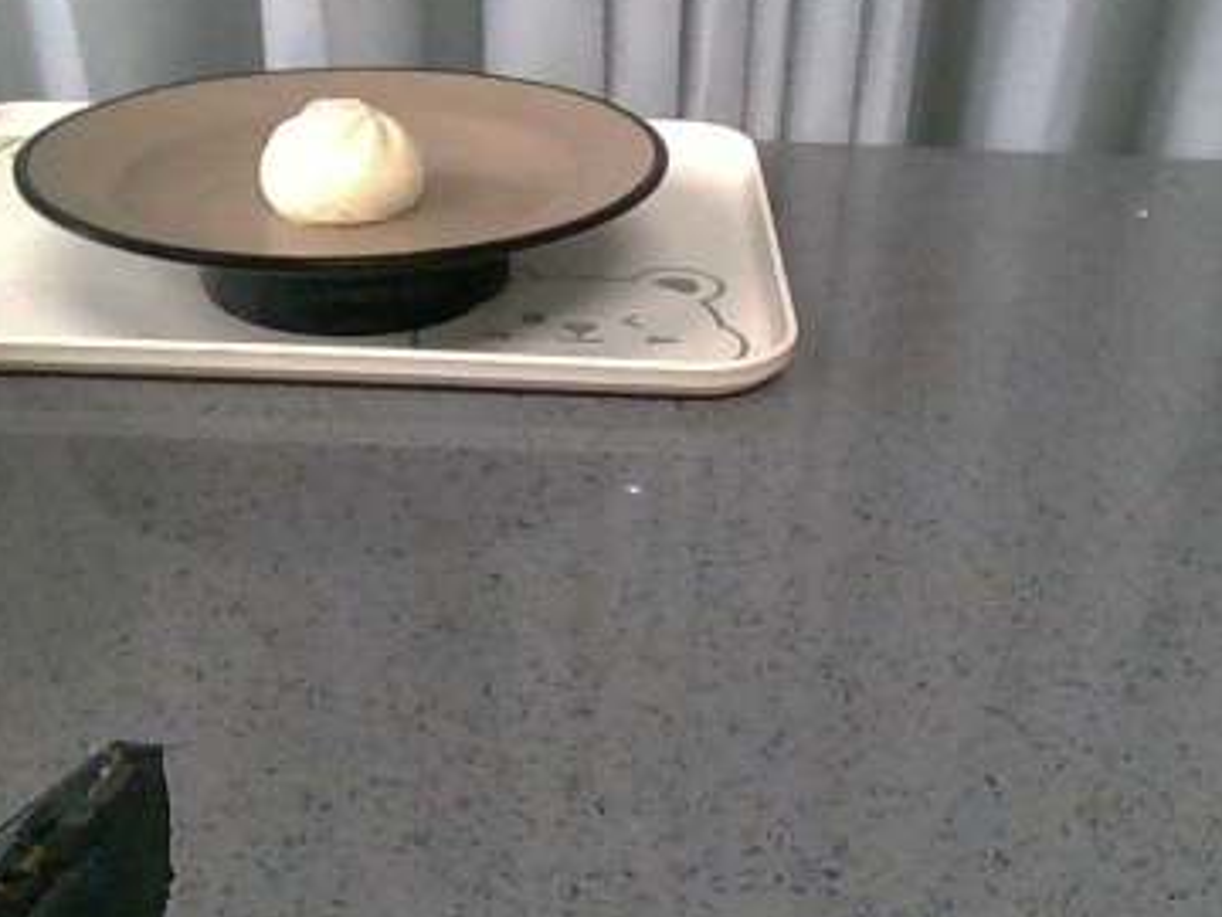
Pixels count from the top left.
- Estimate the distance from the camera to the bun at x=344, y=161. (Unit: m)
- About 0.465 metres from the camera.
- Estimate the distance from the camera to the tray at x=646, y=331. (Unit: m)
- About 0.467 metres from the camera.
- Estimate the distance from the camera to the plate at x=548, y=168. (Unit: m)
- About 0.519 metres from the camera.
